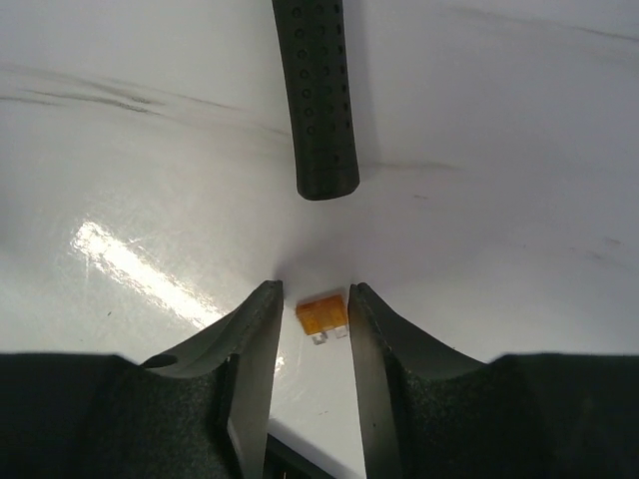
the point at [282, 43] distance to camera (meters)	0.110
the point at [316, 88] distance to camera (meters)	0.113
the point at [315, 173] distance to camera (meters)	0.122
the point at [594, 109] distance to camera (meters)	0.130
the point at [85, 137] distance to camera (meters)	0.131
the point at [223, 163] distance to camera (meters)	0.135
